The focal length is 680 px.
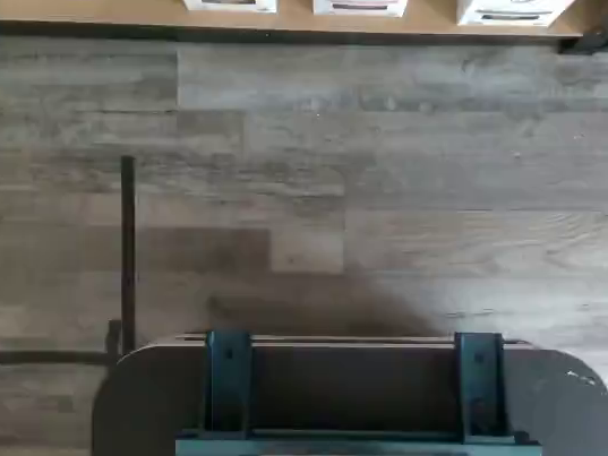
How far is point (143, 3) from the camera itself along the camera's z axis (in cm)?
93.6

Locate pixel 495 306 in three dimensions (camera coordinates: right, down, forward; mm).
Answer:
(276, 113, 984)

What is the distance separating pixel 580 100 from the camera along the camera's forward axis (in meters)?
0.989

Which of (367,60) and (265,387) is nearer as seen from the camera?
(265,387)

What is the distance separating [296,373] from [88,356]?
45.7cm

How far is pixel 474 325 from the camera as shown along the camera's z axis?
0.983 metres

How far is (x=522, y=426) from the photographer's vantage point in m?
0.657

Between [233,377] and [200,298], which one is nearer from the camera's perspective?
[233,377]

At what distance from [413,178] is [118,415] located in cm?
53.7

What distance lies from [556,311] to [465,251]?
0.508 feet

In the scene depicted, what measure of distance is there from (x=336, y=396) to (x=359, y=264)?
34.9 cm

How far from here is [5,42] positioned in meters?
1.007

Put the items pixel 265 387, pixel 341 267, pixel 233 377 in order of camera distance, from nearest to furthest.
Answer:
pixel 233 377 < pixel 265 387 < pixel 341 267

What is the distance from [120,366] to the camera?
0.671 metres

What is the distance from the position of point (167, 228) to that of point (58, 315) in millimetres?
204

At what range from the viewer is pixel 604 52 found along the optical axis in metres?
0.988

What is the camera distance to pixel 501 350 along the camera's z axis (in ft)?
2.091

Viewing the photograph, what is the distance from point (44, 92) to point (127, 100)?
121mm

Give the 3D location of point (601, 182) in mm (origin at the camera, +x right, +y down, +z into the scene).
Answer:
(426, -64, 986)

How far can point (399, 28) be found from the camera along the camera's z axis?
930mm

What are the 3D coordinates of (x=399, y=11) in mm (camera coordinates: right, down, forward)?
(125, -284, 909)

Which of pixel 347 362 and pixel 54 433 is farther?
pixel 54 433

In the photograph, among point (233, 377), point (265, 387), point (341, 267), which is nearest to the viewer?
point (233, 377)
